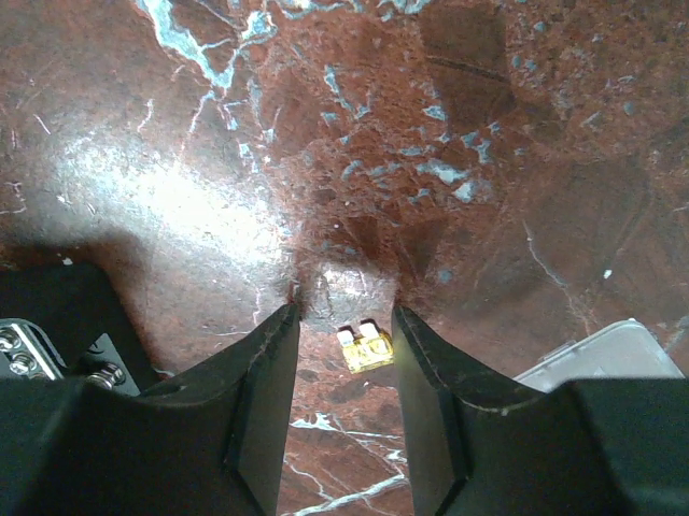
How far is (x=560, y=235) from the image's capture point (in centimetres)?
13.0

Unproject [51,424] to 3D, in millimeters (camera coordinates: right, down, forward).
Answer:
(-22, 12, 31)

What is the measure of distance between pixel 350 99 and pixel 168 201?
65 mm

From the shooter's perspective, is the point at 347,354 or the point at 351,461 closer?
the point at 347,354

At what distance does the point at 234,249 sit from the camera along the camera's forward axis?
14.1cm

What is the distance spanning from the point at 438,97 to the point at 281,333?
7.6 cm

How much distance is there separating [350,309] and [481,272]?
0.046m

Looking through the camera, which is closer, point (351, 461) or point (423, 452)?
point (423, 452)

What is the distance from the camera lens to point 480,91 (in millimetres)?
111

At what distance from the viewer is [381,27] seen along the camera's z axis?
0.105 m

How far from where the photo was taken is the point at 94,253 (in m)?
0.145

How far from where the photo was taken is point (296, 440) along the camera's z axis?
0.622ft

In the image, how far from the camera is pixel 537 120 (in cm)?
11.4

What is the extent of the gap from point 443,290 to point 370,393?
56 millimetres

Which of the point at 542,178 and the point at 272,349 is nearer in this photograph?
the point at 272,349

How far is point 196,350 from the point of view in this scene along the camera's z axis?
0.543ft

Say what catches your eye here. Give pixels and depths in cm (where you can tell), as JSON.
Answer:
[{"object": "yellow fuse", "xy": [364, 352], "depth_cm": 15.8}, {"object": "clear lid", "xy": [603, 355]}]

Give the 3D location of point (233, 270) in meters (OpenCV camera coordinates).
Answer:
(-0.039, 0.003, 0.145)
